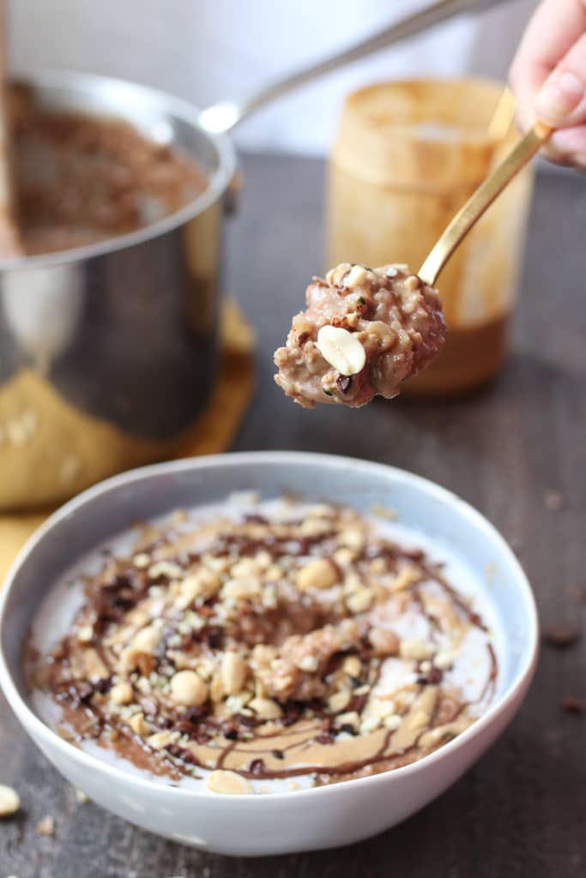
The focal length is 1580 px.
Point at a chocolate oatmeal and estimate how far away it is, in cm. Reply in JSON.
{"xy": [266, 648], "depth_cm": 48.2}
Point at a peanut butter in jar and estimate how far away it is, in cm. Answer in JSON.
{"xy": [419, 200], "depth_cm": 62.0}
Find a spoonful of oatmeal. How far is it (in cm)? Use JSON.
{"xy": [382, 312], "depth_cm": 44.0}
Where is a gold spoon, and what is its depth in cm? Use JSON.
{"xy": [481, 201], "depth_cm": 46.5}
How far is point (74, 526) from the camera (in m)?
0.513
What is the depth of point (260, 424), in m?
0.659
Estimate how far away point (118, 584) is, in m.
0.508
